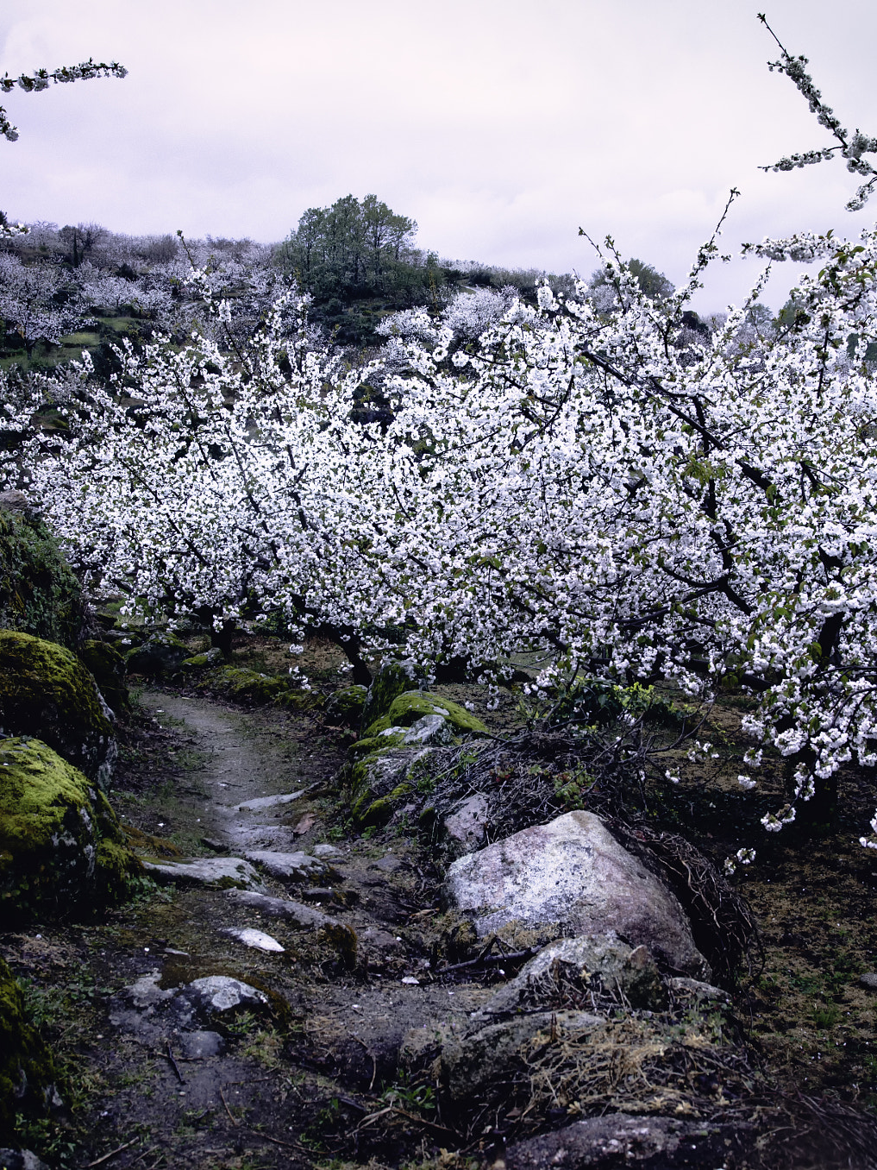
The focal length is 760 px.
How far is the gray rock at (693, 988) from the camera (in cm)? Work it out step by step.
Opposite edges: (665, 985), (730, 995)
True span ≈ 35.4 cm
Span in the image = √((730 - 665)² + (995 - 985)²) = 66 px
Distance = focal length · true span / span in the image = 760 · 35.4 / 66 = 407.6 cm
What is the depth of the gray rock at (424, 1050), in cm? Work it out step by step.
Opposite edges: (447, 1022), (410, 1071)
True span ≈ 27.8 cm
Span in the image = √((447 - 410)² + (1071 - 1022)²) = 61 px
Distance = focal length · true span / span in the image = 760 · 27.8 / 61 = 346.4 cm
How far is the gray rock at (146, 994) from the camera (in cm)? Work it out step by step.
Opposite edges: (126, 997), (159, 975)
True span ≈ 18.8 cm
Span in the image = √((159 - 126)² + (997 - 975)²) = 40 px
Distance = focal length · true span / span in the image = 760 · 18.8 / 40 = 357.2 cm
